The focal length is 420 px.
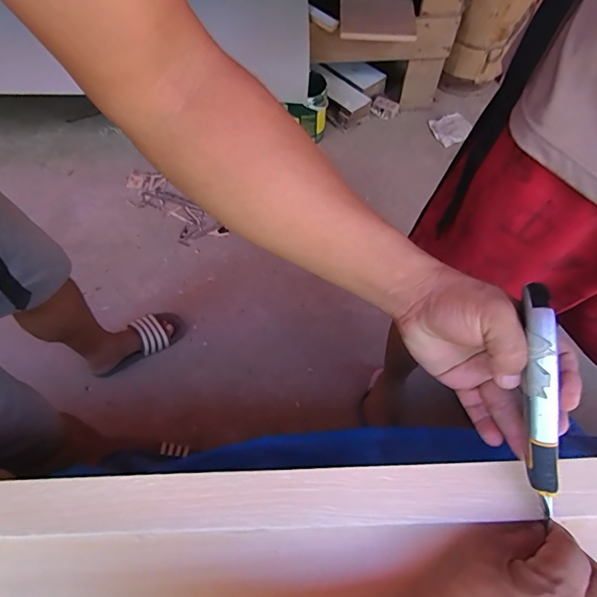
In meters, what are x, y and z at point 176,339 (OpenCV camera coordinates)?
(-0.335, 0.112, 1.158)

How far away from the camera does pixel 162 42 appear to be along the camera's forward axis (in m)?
0.244

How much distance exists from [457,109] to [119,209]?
134.3 cm

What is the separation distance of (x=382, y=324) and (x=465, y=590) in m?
0.892

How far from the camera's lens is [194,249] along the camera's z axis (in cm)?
132.4

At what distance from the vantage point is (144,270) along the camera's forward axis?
50.55 inches

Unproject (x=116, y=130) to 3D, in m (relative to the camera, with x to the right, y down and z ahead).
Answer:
(-0.663, -0.613, 1.530)

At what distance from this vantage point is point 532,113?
34.2 cm

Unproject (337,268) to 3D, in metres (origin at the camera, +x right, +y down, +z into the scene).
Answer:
(0.029, -0.023, 0.315)

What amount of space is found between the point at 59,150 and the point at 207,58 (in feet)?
5.049

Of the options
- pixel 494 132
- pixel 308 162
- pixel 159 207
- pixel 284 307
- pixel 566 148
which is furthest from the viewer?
pixel 159 207

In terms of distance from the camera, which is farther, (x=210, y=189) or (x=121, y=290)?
(x=121, y=290)

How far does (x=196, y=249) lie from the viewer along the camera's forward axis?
4.346 feet

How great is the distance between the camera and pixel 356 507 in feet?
0.961

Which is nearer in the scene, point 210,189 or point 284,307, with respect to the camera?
point 210,189

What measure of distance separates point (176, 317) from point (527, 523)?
1042 mm

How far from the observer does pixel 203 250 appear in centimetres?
132.4

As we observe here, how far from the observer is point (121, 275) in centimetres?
127.0

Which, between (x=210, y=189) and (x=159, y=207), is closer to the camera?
(x=210, y=189)

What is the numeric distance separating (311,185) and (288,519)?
0.231 metres

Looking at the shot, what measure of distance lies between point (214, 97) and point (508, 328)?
24.4 centimetres

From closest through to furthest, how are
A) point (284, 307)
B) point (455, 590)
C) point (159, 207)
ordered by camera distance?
point (455, 590), point (284, 307), point (159, 207)

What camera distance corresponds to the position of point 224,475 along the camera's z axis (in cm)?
30.7
